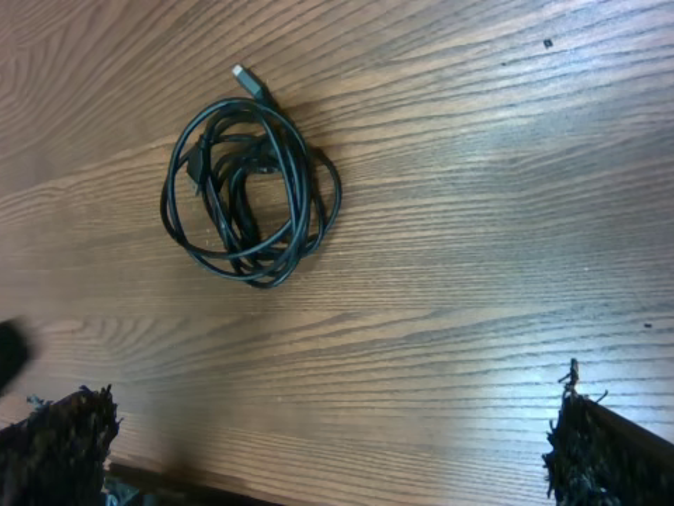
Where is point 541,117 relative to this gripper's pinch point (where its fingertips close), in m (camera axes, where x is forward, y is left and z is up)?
(0.150, -0.111, 0.108)

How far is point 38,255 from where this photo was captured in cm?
54.3

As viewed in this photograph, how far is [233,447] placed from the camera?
0.467m

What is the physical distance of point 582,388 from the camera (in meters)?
0.278

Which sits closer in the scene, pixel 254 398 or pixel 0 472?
pixel 0 472

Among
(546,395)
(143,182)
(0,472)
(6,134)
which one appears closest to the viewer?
(0,472)

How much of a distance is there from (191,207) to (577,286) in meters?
0.302

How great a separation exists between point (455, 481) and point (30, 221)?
0.530m

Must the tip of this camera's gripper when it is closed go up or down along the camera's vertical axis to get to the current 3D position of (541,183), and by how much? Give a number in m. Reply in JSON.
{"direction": "up", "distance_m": 0.073}

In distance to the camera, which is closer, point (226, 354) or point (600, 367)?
point (600, 367)

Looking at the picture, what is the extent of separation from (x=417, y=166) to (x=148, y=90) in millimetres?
242

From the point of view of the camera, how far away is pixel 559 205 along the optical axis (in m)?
0.254

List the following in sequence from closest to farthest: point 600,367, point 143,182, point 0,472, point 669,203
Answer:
1. point 0,472
2. point 669,203
3. point 600,367
4. point 143,182

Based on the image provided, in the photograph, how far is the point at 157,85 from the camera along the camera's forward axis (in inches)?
14.61

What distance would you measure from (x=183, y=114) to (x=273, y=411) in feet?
0.892

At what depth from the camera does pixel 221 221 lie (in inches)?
13.64

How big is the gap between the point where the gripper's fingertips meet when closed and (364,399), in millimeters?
283

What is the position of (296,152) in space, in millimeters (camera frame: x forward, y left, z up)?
(306, 27, 67)

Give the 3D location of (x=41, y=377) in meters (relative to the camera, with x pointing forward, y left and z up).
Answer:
(0.641, 0.418, -0.176)

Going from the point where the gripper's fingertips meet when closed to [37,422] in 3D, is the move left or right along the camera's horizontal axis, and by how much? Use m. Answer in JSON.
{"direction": "left", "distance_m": 0.049}

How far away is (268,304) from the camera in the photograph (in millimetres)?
383

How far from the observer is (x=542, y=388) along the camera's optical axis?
290 millimetres

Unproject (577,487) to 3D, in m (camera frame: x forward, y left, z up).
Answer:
(0.087, -0.046, -0.045)

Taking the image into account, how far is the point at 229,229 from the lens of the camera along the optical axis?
0.346 meters

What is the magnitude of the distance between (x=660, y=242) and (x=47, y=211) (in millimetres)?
564

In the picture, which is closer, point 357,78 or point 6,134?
point 357,78

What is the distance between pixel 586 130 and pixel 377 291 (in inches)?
6.50
